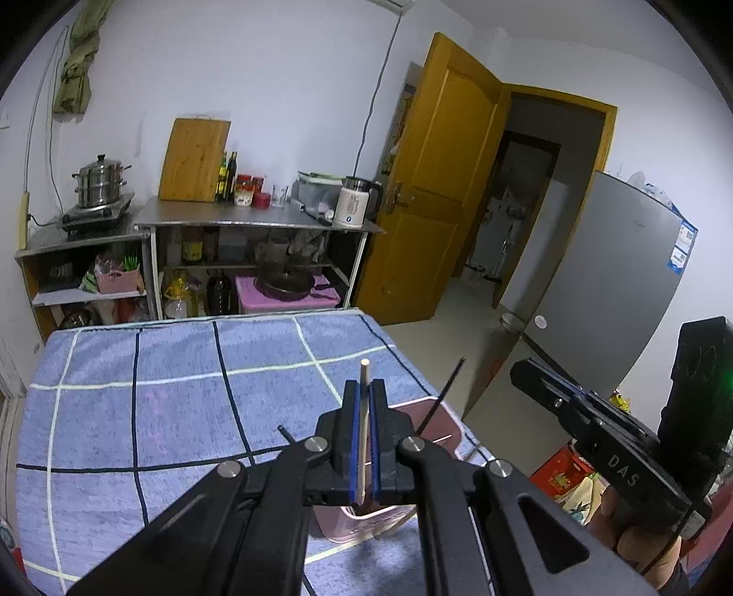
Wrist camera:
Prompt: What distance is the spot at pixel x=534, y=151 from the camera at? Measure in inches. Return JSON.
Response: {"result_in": 95.5}

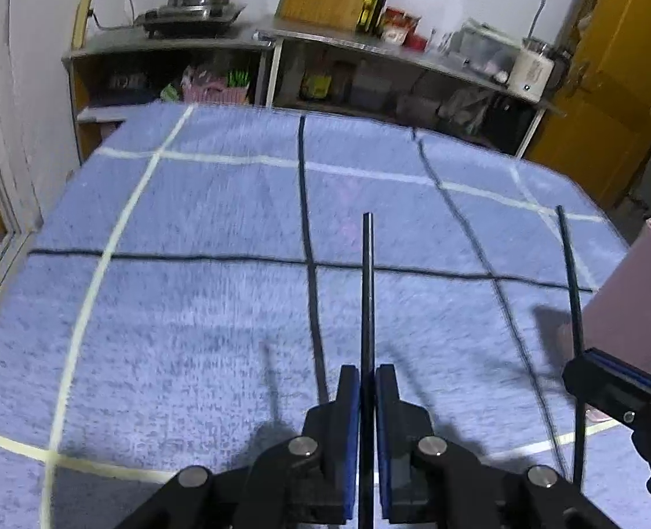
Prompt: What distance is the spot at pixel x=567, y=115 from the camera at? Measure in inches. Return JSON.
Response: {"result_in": 46.8}

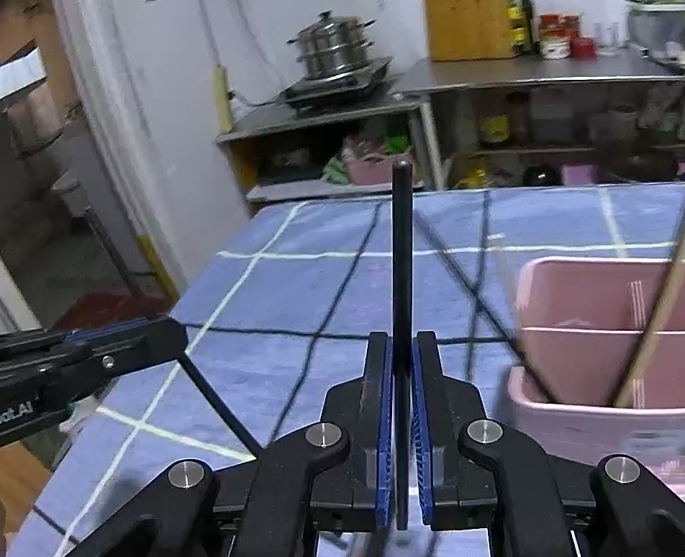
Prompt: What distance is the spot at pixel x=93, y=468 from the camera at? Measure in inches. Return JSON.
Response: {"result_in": 15.3}

